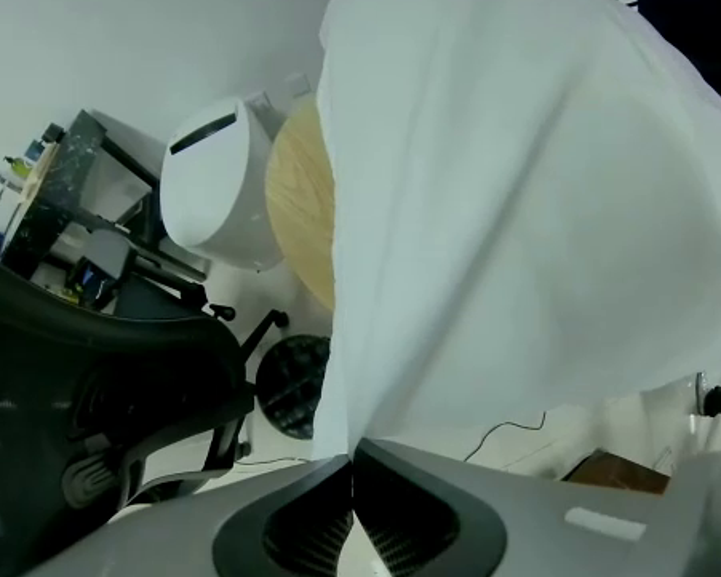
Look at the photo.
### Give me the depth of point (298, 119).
Roughly 13.7 inches from the viewpoint.

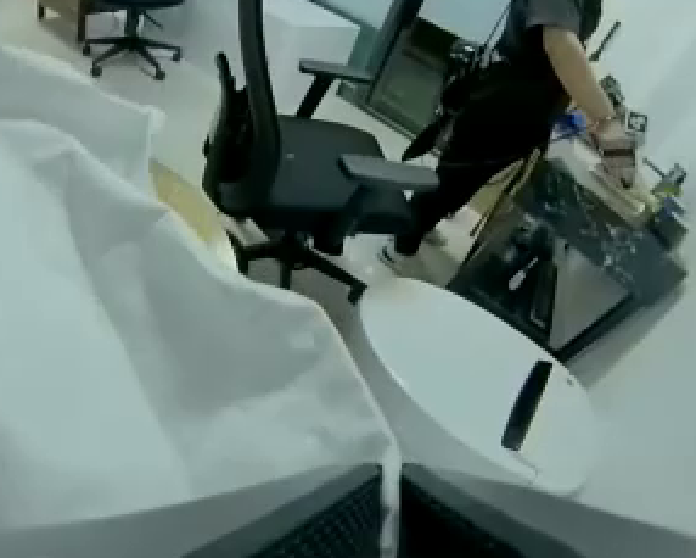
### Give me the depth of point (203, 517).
Roughly 2.8 inches from the viewpoint.

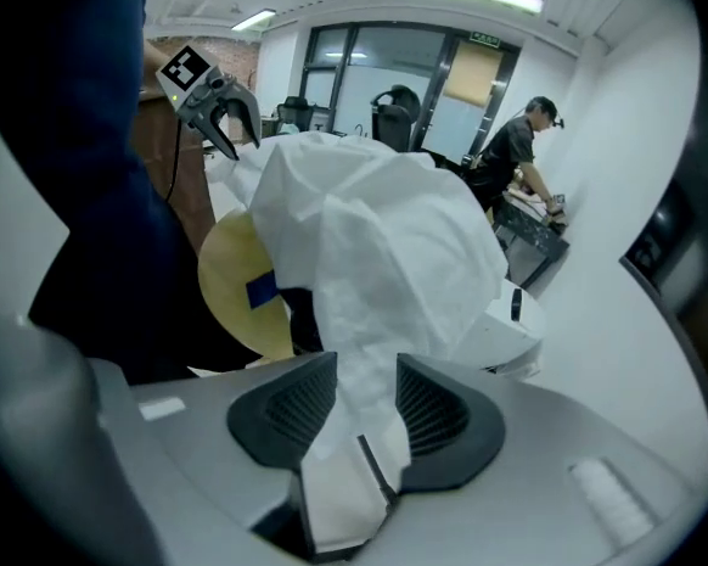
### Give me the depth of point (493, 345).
Roughly 29.0 inches from the viewpoint.

